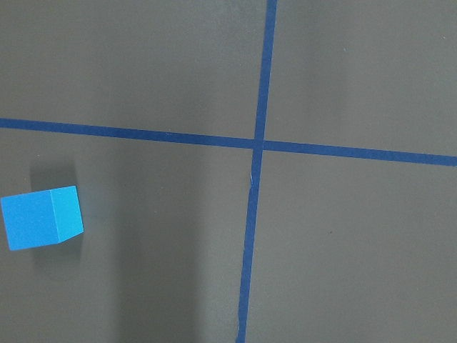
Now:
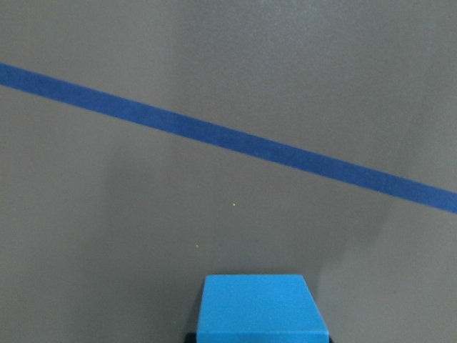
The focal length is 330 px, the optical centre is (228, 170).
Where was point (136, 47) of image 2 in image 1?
out of view
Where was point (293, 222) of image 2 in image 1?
[69, 159]
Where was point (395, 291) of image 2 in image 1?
[127, 185]
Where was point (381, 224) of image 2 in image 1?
[111, 152]
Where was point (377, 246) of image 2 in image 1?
[112, 163]
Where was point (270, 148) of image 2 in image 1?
[50, 126]
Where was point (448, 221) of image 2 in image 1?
[143, 144]
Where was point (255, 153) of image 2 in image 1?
[44, 129]
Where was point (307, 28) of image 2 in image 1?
[54, 70]
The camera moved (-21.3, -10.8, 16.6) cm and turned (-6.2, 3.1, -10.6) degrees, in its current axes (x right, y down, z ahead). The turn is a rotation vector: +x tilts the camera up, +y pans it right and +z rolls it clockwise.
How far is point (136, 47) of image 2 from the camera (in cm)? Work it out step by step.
Match in image 1: out of view, so can't triangulate
Depth by eye ≈ 15.6 cm
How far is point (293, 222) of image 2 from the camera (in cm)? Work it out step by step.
Match in image 1: (69, 159)
Lens distortion: small
Without the rotation = (69, 159) rotated by (6.2, -3.1, 10.6) degrees = (52, 90)
Shift in x = 52 - 293 = -241 px
Pixels from centre = 52 - 228 = -176 px
Depth = (focal length · move right - pixels from centre · move ahead) / shift = (330 · (-21.3) - (-176) · 16.6) / (-241) = (-7029 - (-2921.6)) / (-241) = -4107.4 / (-241) = 17.0 cm
